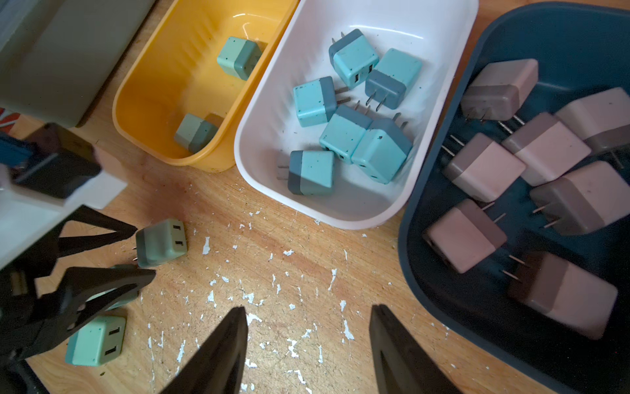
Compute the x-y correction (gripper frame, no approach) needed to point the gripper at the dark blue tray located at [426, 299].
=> 7.7 centimeters right, then 3.6 centimeters down
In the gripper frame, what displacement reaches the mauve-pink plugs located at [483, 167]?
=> 14.9 centimeters right, then 2.1 centimeters up, then 11.6 centimeters forward
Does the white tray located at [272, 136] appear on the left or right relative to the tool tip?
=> left
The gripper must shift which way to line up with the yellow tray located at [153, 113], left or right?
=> left
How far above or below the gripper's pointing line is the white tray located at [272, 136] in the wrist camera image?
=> 2.6 centimeters up
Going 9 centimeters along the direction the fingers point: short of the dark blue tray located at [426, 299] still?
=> no
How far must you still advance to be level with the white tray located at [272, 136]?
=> 19.9 centimeters
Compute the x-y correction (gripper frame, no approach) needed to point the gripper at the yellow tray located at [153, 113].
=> 21.0 centimeters left, then 4.4 centimeters up
